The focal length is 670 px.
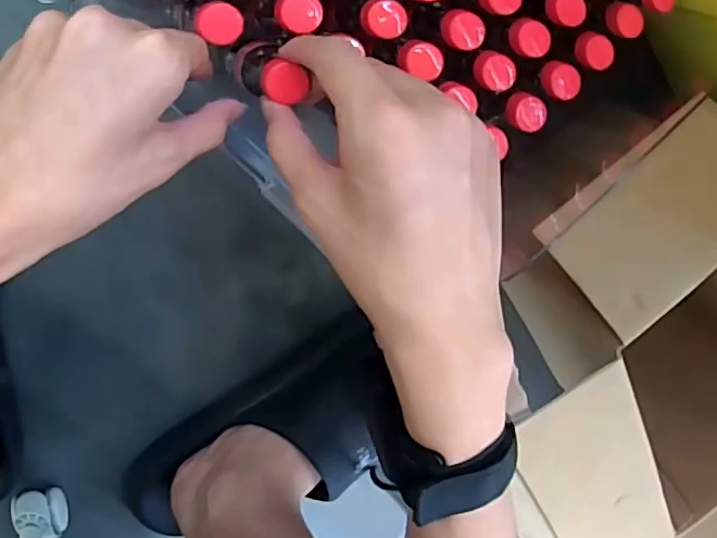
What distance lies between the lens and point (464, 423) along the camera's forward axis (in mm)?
279

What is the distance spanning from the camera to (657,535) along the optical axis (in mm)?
428

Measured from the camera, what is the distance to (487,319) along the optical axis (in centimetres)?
28.2

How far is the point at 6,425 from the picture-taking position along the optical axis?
42.4 centimetres

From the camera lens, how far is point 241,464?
43.0 cm

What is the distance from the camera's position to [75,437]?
19.28 inches

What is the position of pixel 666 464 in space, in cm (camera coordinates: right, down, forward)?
(24.4, 13.2, 46.1)

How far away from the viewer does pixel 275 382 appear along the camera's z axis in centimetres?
48.5

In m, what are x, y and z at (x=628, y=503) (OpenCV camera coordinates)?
(0.185, 0.140, 0.398)

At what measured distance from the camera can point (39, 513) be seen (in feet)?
1.506

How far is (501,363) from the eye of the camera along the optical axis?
292 mm

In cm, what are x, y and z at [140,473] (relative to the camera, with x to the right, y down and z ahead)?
(-17.3, 16.3, 49.7)
